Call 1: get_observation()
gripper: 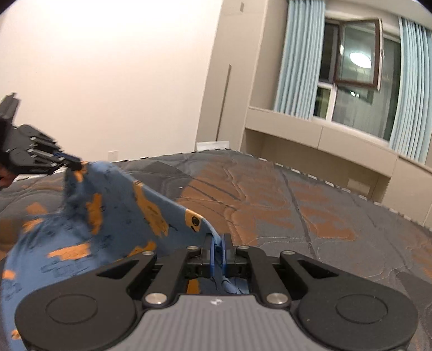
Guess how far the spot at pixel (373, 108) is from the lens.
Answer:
about 5.9 ft
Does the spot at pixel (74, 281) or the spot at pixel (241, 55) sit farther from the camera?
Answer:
the spot at pixel (241, 55)
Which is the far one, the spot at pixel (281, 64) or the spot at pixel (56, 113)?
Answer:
the spot at pixel (281, 64)
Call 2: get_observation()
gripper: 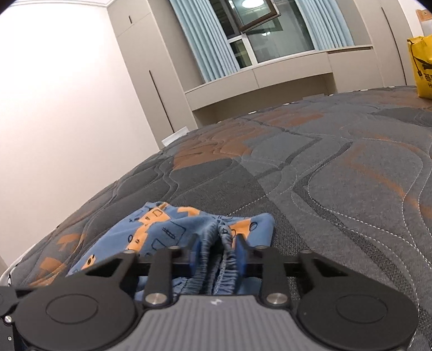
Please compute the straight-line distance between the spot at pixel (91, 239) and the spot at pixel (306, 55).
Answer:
about 6.0 ft
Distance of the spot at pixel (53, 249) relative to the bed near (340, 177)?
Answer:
about 2.0 ft
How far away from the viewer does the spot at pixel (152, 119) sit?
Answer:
about 7.0 ft
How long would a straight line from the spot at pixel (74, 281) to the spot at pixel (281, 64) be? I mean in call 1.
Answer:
about 8.2 ft
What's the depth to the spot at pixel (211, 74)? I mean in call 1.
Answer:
about 6.5 ft
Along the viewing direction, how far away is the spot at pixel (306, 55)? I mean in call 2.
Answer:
about 4.5 ft
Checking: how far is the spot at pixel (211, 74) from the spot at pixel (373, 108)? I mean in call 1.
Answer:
about 6.2 ft
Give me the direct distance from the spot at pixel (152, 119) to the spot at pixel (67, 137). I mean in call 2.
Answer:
about 3.2 ft
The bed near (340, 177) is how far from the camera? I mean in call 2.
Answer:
about 0.8 ft
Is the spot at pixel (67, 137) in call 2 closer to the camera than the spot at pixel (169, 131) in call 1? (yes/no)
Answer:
yes
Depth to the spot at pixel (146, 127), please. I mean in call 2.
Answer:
about 7.0 ft
